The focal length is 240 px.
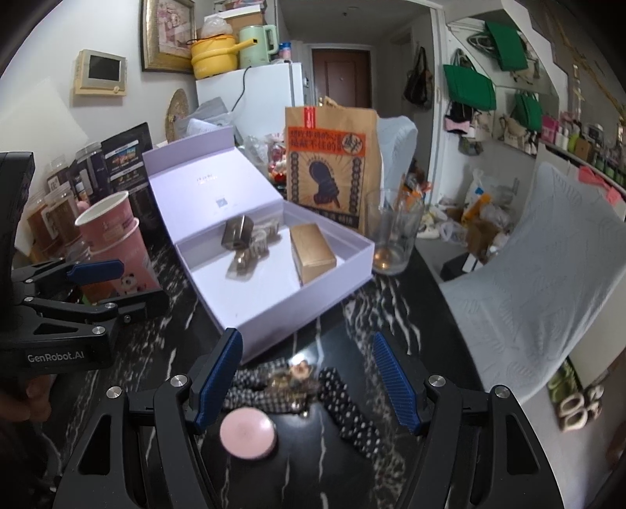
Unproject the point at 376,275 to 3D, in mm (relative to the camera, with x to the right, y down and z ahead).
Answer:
(103, 12, 355)

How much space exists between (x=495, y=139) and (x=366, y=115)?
85.32 inches

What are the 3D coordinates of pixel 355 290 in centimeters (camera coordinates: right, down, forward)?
(6.6, 3.2, 33.3)

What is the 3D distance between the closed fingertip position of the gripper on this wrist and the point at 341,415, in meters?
0.110

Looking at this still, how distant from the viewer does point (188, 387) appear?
0.073m

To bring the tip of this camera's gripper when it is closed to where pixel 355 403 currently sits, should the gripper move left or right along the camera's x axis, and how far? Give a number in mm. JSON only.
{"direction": "right", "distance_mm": 46}

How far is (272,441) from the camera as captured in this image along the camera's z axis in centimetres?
16.5

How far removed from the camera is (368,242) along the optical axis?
1.067ft

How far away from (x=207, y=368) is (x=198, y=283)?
0.309 meters

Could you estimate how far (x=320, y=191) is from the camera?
0.408m

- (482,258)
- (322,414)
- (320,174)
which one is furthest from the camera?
(482,258)

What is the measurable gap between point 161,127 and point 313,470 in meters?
1.140

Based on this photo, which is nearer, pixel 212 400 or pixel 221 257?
pixel 212 400

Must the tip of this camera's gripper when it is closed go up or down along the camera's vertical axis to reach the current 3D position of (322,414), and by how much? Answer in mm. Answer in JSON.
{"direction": "down", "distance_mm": 106}

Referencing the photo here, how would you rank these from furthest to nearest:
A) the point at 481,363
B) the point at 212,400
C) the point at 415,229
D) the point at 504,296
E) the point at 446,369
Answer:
the point at 504,296
the point at 481,363
the point at 415,229
the point at 446,369
the point at 212,400

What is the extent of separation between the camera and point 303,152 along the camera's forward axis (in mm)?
380

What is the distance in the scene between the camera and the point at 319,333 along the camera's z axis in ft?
0.922

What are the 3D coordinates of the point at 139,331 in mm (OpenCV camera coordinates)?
(-251, 94, 285)

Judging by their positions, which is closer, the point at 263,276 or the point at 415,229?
the point at 415,229

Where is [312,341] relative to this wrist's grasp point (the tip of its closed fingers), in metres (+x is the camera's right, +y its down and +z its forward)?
(0.004, 0.049, 0.143)

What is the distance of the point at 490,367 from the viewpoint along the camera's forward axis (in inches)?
17.85

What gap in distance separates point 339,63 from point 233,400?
420.2cm

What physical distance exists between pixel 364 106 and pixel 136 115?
12.046 ft

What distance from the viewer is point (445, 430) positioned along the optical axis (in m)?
0.051

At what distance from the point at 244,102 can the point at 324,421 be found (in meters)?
1.188

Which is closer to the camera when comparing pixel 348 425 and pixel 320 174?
pixel 348 425

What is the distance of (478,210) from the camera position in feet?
5.155
